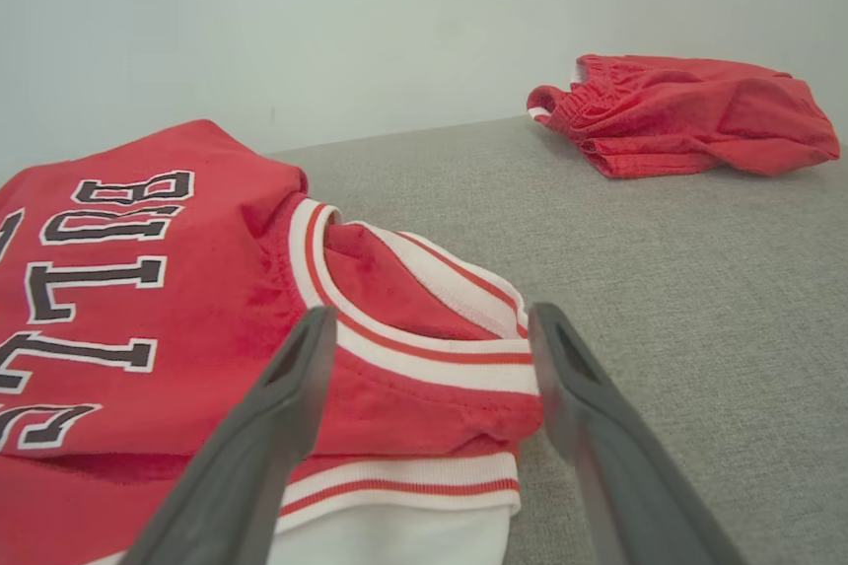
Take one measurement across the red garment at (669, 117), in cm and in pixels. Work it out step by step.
Physical size ≈ 19.0 cm
Opposite edges: (530, 115), (828, 121)
Size in the image = √((828 - 530)² + (121 - 115)²) = 298 px
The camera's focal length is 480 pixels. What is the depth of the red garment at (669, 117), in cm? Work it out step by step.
Depth = focal length · physical size / size in the image = 480 · 19.0 / 298 = 30.6 cm
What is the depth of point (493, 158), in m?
0.34
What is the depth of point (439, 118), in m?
0.58
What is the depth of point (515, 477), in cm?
14.8
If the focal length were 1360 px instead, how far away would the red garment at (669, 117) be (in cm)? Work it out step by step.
Depth = focal length · physical size / size in the image = 1360 · 19.0 / 298 = 86.7 cm
